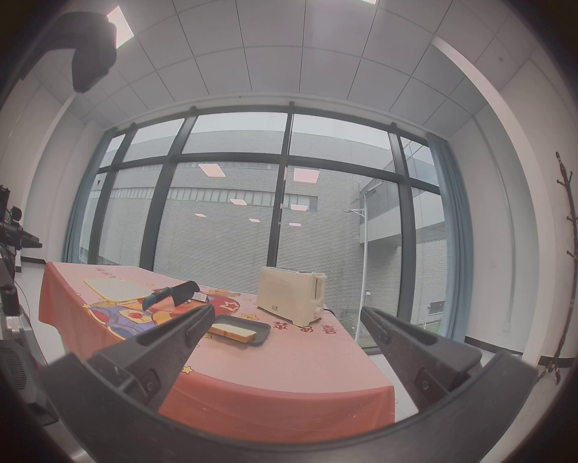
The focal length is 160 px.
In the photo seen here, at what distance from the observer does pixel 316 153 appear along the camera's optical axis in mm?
1649

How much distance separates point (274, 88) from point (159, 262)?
2492mm

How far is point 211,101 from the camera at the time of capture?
1645mm

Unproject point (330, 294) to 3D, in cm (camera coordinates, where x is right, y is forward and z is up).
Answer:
(40.3, 140.3, -60.0)

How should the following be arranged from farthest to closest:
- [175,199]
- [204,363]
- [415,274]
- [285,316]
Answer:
[175,199] → [415,274] → [285,316] → [204,363]

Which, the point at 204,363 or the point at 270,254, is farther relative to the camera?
the point at 270,254

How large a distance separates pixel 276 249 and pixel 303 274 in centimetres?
96.5

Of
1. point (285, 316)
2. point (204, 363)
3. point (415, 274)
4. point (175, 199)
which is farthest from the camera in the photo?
point (175, 199)

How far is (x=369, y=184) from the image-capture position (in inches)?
62.42

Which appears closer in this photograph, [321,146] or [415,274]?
[415,274]

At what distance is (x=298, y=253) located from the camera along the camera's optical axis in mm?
1474

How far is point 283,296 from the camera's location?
47.9cm

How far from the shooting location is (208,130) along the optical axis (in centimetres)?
175.9

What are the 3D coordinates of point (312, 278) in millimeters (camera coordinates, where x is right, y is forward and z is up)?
(73, 462, -143)

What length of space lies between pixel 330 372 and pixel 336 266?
129.1 centimetres

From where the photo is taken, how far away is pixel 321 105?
1.655 metres

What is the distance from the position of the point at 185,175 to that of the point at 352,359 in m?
2.196

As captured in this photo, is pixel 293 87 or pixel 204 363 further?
pixel 293 87

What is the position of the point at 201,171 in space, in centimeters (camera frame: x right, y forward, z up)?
(-104.6, 165.4, 71.8)

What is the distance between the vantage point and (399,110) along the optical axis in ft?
4.759

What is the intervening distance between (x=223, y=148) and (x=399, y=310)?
273.7 cm

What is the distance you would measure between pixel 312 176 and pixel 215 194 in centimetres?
106.4

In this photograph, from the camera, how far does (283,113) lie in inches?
69.65
